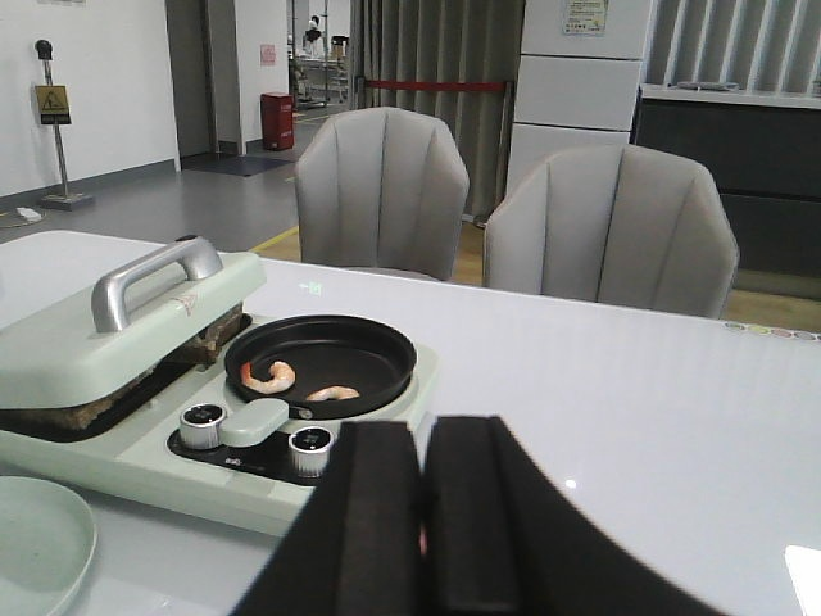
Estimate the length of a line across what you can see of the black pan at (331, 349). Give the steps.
Physical span ≈ 15.8 cm
Edge pixels: (226, 367), (413, 367)
Span in pixels = 413 - 226 = 187 px
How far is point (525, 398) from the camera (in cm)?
65.2
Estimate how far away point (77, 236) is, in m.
1.09
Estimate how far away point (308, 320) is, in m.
0.62
